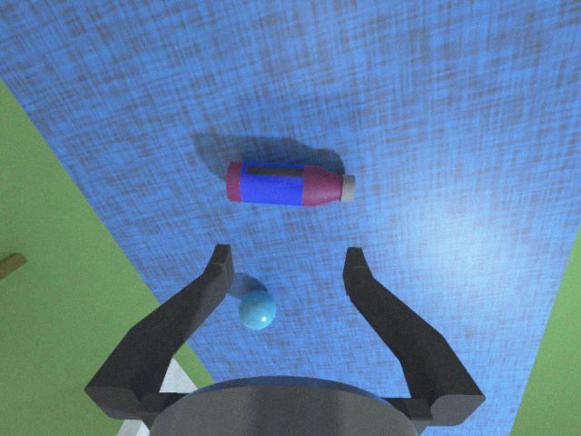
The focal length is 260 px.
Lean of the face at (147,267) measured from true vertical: 90°
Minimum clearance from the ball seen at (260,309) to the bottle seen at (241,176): 154 millimetres
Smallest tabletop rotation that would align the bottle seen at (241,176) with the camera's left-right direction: 2°
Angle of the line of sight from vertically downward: 31°
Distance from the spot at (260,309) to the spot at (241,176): 199 millimetres
